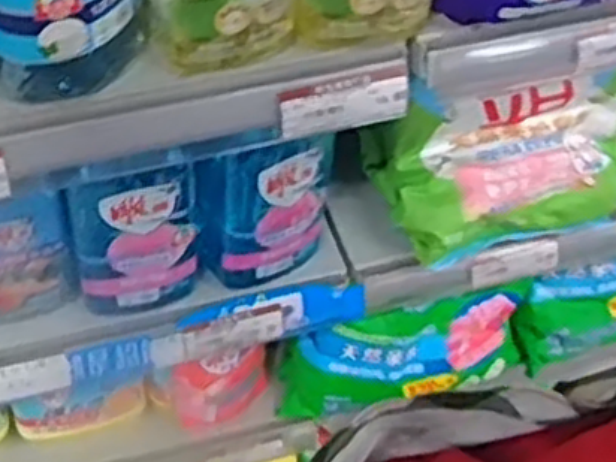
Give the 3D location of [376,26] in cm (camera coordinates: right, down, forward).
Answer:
(4.5, -13.7, 66.2)

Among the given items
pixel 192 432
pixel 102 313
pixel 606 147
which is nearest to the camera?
pixel 102 313

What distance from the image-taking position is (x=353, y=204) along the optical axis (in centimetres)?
96.6

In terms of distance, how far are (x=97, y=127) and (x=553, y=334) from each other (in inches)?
27.44

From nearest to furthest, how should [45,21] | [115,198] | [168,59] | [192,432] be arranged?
[45,21], [168,59], [115,198], [192,432]

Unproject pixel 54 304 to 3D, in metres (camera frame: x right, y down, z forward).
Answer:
(-0.217, 0.063, 0.840)

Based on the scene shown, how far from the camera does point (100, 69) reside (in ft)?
2.085

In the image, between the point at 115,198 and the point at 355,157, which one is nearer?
the point at 115,198

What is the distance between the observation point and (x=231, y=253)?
84.5 centimetres

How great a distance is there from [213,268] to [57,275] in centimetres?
13.3

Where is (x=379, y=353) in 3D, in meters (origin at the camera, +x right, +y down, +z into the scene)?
(0.073, 0.127, 1.066)

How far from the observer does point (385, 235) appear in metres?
0.957

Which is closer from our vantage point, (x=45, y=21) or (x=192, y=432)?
(x=45, y=21)

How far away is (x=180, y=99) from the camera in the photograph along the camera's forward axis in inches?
25.91

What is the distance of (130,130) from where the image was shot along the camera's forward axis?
0.673 meters

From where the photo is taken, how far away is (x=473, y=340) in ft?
3.603

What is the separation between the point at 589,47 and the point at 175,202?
0.327 m

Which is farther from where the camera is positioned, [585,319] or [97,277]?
[585,319]

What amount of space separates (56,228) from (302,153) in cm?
20.5

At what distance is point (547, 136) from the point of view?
0.893 metres

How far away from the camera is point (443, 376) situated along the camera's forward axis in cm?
110.2

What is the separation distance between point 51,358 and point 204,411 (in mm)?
309

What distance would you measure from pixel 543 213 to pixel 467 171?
3.49 inches
